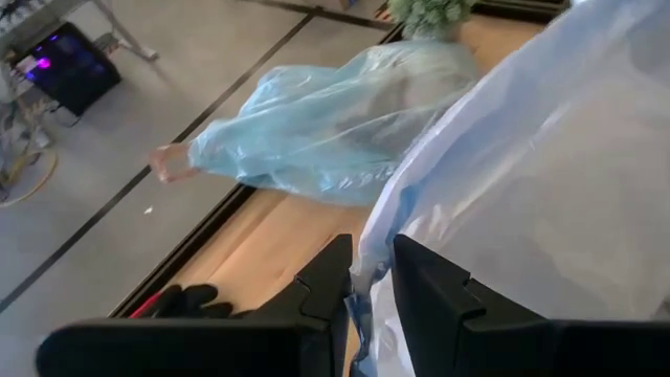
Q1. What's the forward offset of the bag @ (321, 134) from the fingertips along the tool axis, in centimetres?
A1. 34.7

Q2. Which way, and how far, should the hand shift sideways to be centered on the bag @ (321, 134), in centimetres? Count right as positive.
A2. -3.2

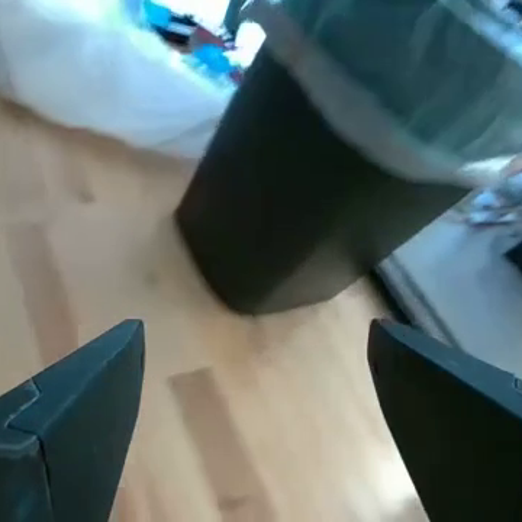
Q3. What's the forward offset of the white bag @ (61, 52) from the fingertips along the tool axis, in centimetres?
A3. 39.1

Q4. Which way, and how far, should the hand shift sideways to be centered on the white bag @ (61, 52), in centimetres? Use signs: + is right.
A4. -16.0

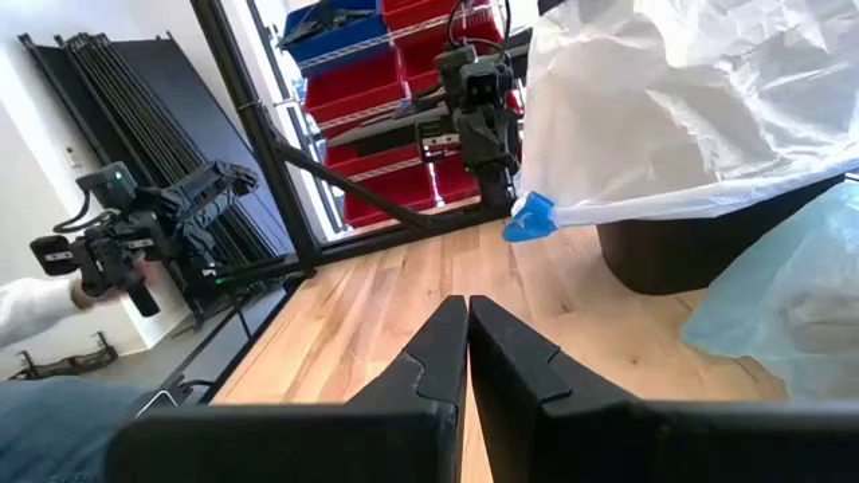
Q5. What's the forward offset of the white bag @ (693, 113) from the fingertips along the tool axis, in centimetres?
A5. 21.3

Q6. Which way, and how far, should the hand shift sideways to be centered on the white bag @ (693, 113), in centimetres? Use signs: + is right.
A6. 17.1

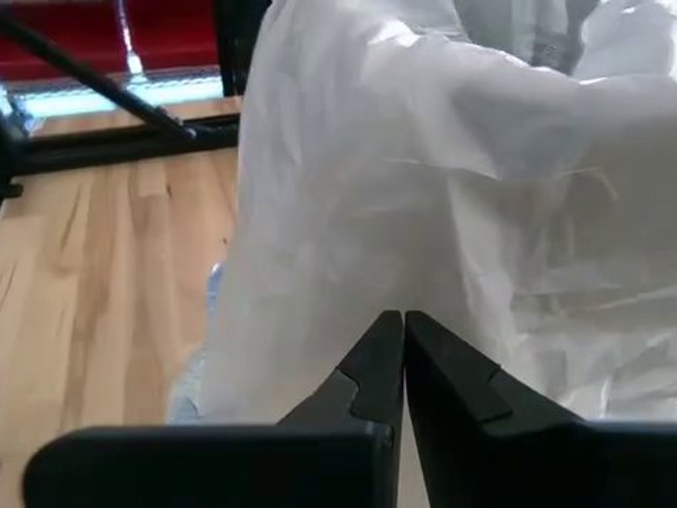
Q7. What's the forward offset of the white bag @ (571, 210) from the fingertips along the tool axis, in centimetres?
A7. 1.8

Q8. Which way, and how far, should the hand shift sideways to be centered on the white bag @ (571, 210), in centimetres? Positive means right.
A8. 4.3

